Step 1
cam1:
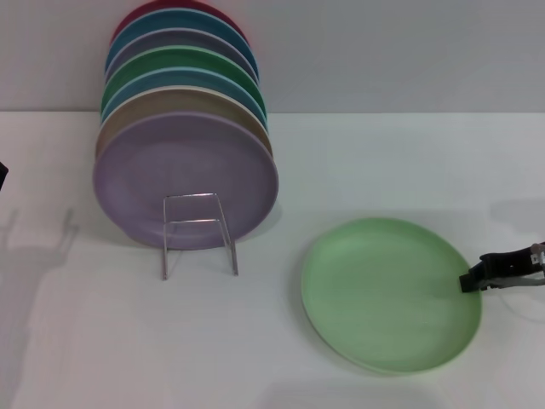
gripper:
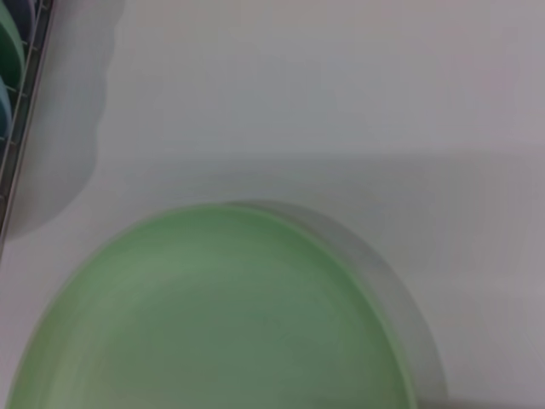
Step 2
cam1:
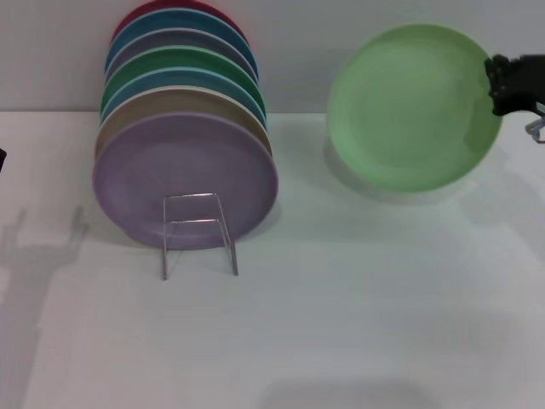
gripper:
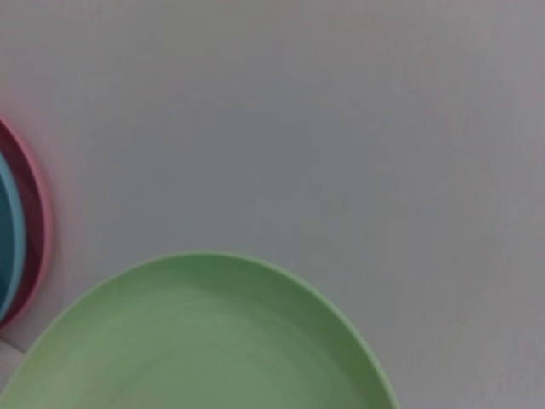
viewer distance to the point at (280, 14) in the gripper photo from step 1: 0.285m
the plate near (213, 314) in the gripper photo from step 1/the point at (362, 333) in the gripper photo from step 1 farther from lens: the plate near (213, 314) in the gripper photo from step 1
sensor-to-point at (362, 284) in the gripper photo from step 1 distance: 0.214m
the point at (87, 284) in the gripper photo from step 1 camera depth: 0.267m
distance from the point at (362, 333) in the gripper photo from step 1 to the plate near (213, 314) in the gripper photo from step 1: 0.072m
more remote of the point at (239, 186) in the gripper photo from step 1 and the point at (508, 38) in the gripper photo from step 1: the point at (239, 186) in the gripper photo from step 1
